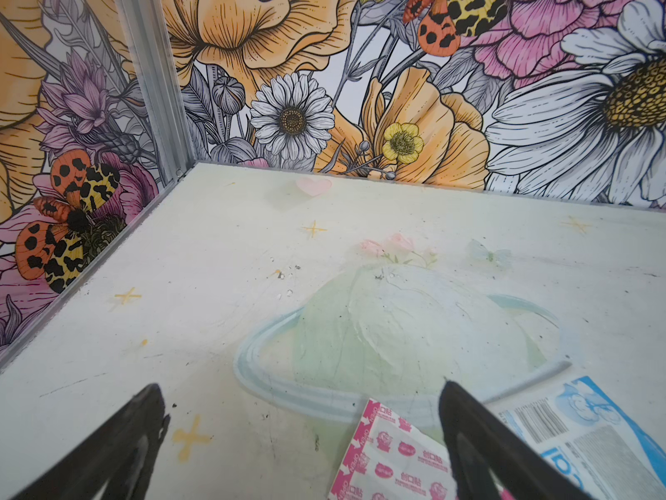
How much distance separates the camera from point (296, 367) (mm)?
roughly 212 mm
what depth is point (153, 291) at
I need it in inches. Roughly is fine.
roughly 10 in
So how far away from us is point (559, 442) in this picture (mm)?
roughly 194 mm
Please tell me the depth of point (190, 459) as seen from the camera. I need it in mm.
roughly 164 mm
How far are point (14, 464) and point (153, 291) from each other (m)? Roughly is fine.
roughly 0.13 m
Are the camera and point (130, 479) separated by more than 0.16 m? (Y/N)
N
